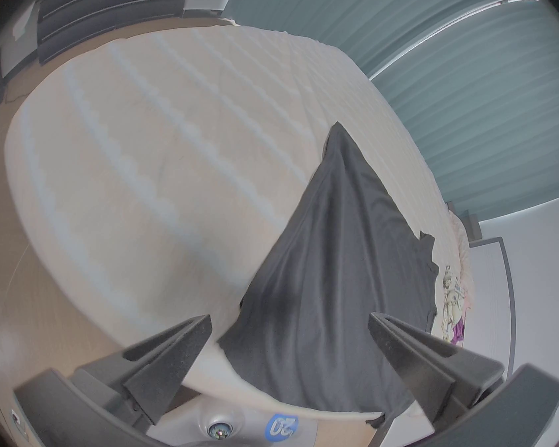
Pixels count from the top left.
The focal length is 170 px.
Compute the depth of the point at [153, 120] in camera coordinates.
14.4 cm.

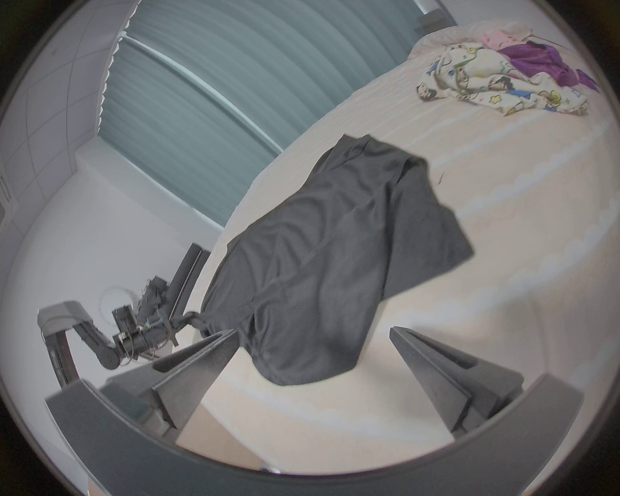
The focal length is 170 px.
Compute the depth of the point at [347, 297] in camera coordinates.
15.0 cm.

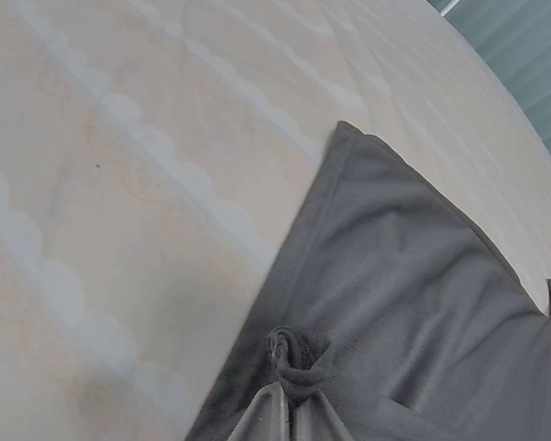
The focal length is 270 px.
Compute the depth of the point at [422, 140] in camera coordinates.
24.8 cm.

